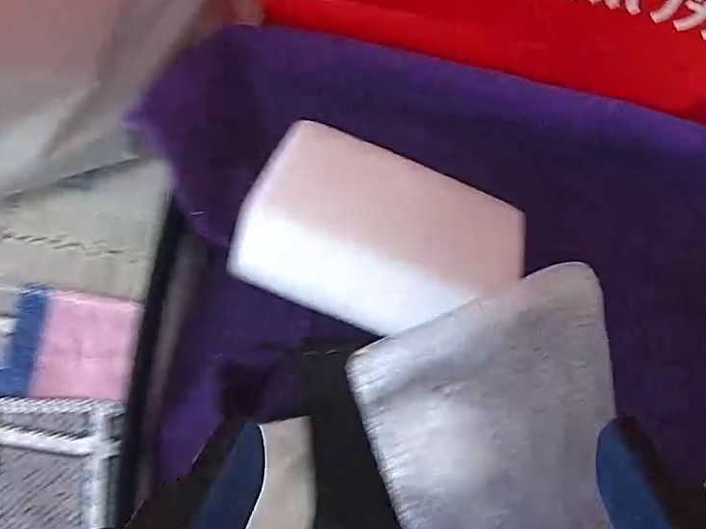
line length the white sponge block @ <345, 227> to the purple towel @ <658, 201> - 146 mm
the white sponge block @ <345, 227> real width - 73 mm
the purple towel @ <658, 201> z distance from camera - 239 mm
